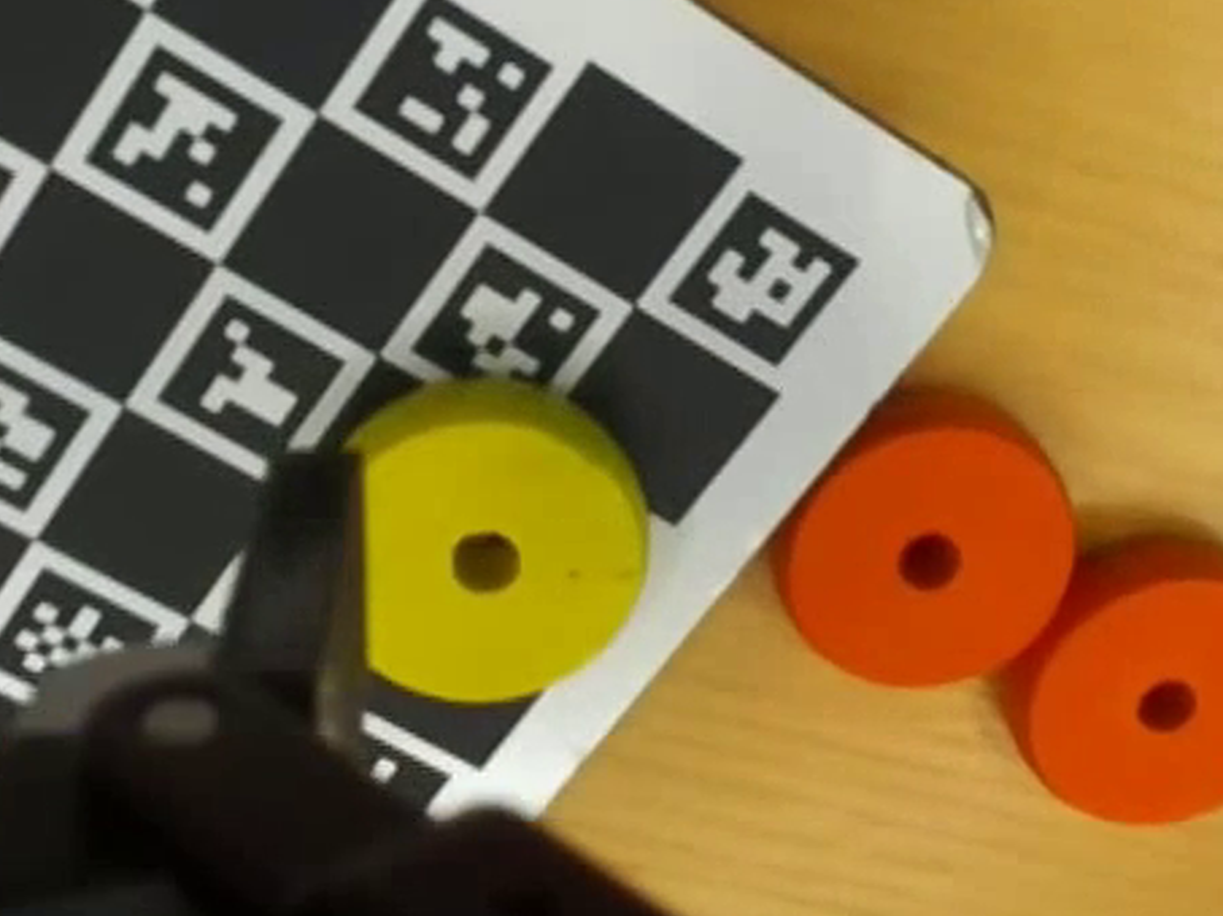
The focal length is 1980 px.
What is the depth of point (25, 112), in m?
0.201
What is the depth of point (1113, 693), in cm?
24.6
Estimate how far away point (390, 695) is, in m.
0.232
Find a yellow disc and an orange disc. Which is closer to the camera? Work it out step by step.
Yellow disc: pixel (503, 490), depth ≈ 21.2 cm
Orange disc: pixel (921, 566), depth ≈ 24.1 cm
Depths: 21.2 < 24.1
Closer to the camera: yellow disc
